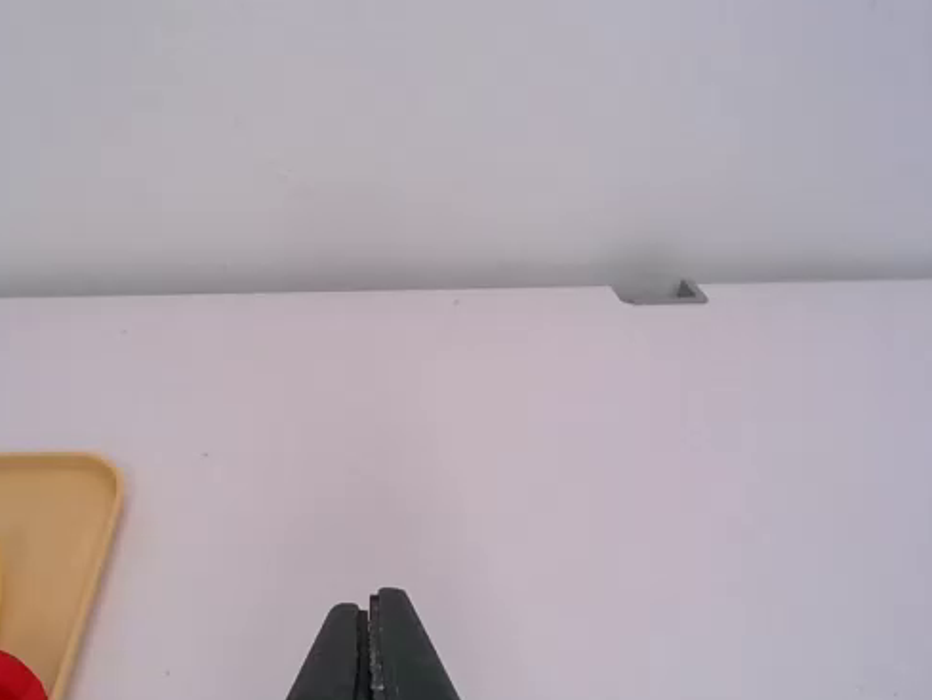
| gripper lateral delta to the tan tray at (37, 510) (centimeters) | 16.1 left |
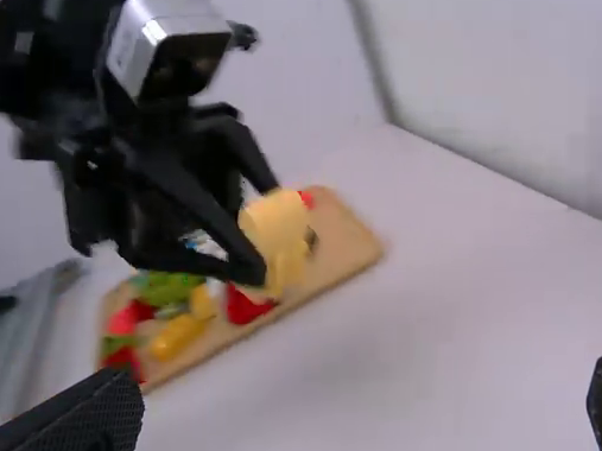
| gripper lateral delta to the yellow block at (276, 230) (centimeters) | 4.2 left |
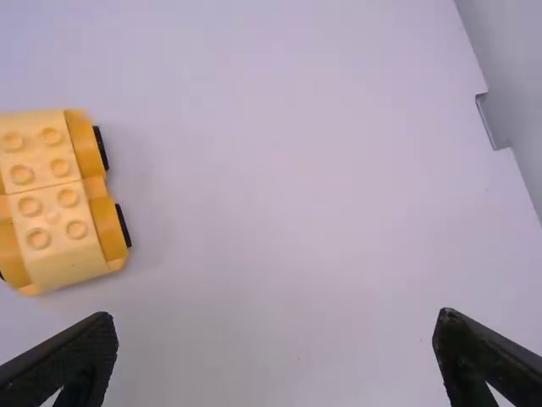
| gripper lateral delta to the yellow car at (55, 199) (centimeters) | 10.5 left |
